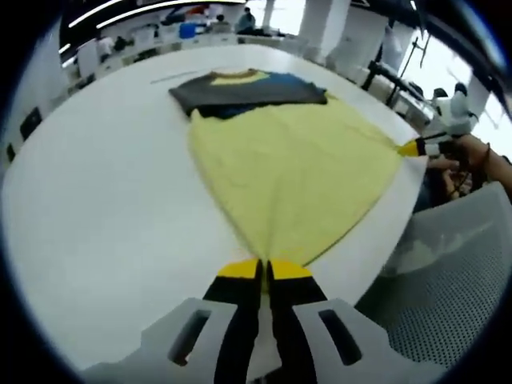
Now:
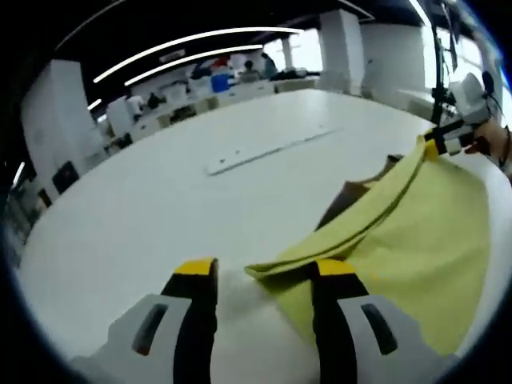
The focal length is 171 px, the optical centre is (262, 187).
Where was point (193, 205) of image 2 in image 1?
[138, 92]
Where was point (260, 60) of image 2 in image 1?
[239, 14]
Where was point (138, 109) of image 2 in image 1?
[109, 50]
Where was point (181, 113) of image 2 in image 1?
[146, 55]
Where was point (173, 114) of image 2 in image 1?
[137, 56]
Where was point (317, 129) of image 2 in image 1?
[225, 64]
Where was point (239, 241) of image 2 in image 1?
[152, 98]
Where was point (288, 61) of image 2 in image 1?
[266, 20]
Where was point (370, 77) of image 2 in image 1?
[340, 51]
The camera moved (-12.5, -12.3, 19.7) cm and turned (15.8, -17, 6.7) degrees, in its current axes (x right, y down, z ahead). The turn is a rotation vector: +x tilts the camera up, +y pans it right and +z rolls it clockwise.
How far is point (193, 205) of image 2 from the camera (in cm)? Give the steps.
Same point in image 1: (138, 92)
Lens distortion: too large to triangulate
Depth ≈ 20.1 cm
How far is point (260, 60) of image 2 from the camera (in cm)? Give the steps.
Same point in image 1: (239, 14)
Lens distortion: too large to triangulate
Depth ≈ 491.0 cm
